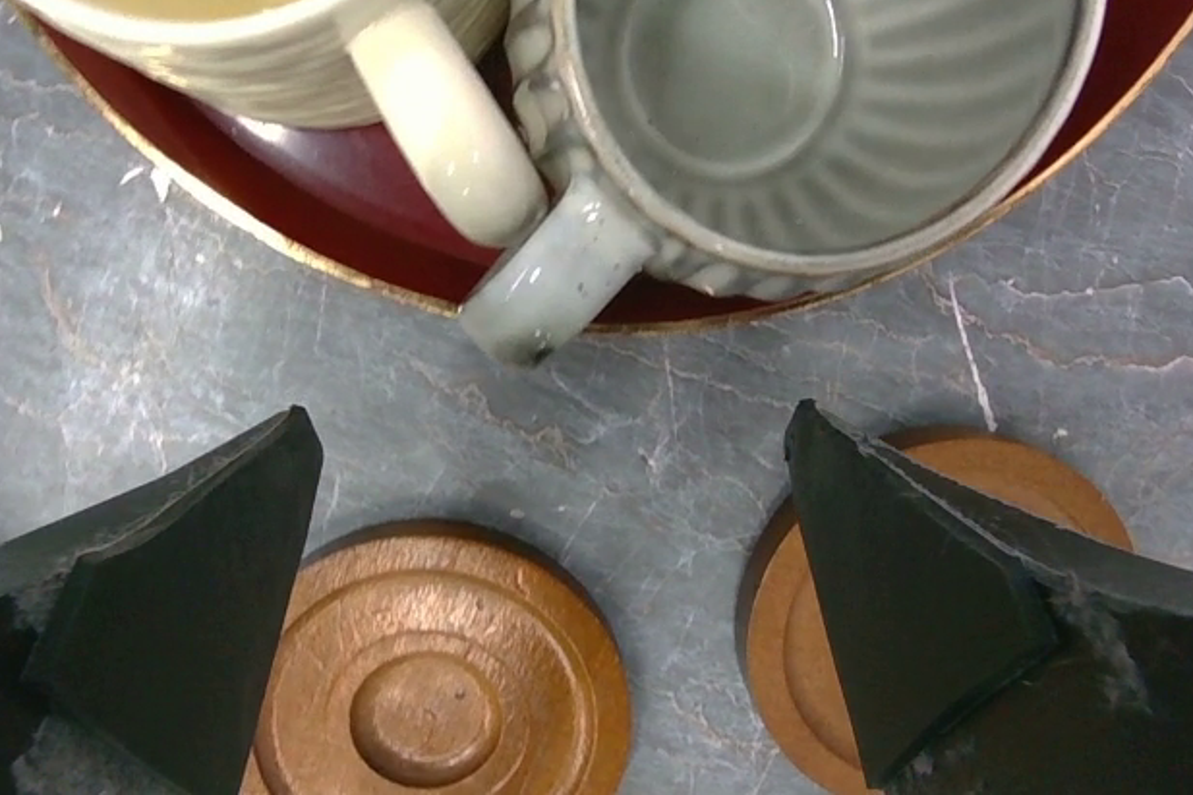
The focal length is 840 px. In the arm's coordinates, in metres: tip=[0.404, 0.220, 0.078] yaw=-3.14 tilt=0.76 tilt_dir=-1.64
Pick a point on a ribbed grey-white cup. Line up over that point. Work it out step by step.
Ribbed grey-white cup: pixel (801, 35)
Where the gripper would land: (536, 364)
Offset right in the image ≈ 0.062 m
Offset up in the image ≈ 0.080 m
Image right, in the arm's axes = (cos(yaw), sin(yaw)) = (cos(-3.14), sin(-3.14)) = (-1.000, -0.002)
Image up, in the arm's axes = (-sin(yaw), cos(yaw)) = (0.002, -1.000)
Move = offset right × image right + offset up × image up = 0.062 × (-1.000, -0.002) + 0.080 × (0.002, -1.000) = (-0.062, -0.080) m
New position = tip + move = (0.404, 0.220) + (-0.062, -0.080) = (0.342, 0.140) m
Length of the move = √((-0.062)² + (-0.080)²) = 0.101 m
Lined up before moving (within 0.02 m)? 0.101 ≥ 0.02, so no
